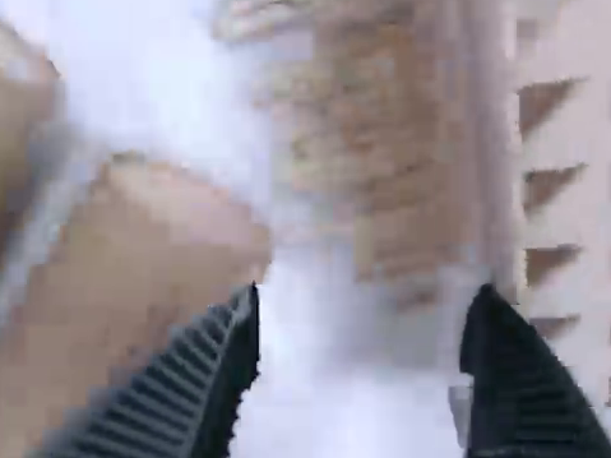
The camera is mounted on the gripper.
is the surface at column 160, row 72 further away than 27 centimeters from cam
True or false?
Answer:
false
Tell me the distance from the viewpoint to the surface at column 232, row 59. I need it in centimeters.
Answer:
roughly 16.7 centimeters
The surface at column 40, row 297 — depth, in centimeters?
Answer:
roughly 14.8 centimeters
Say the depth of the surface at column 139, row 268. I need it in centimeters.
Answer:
roughly 14.1 centimeters
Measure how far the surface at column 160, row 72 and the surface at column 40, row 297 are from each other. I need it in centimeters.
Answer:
roughly 7.2 centimeters
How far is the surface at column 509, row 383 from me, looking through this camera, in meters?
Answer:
roughly 0.095 meters
